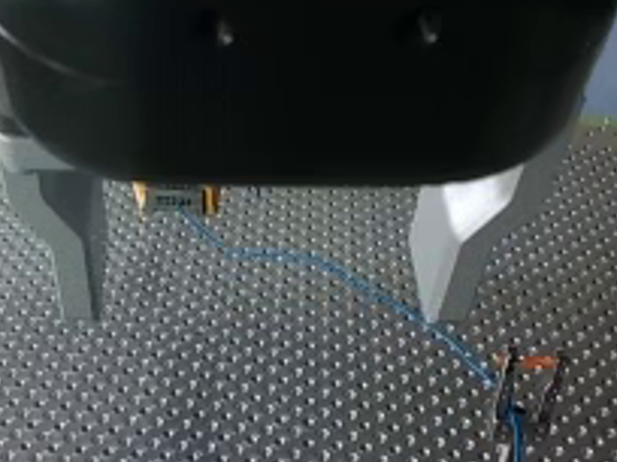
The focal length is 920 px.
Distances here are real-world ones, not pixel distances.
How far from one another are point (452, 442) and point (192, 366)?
0.200 metres

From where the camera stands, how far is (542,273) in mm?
824

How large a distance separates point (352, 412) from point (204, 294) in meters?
0.174

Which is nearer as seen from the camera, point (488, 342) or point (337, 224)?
point (488, 342)

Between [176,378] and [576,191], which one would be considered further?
[576,191]

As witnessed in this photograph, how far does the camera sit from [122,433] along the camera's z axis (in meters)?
0.647

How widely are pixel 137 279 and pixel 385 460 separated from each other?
274mm

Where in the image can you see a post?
[521, 372]

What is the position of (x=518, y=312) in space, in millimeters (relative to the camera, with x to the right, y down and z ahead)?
(171, 67, 779)

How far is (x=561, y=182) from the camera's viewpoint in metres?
0.943

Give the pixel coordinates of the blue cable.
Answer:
(319, 261)

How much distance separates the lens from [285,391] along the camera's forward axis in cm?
69.1

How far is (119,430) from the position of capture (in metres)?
0.649

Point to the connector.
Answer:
[179, 197]

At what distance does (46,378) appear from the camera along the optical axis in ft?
2.251

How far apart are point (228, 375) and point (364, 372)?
0.104m

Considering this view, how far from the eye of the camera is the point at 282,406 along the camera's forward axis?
2.228 ft

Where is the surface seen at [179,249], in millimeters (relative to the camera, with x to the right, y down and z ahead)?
(-116, 16, 827)

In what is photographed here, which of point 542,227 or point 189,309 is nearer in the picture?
point 189,309

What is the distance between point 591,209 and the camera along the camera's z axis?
90.9 centimetres
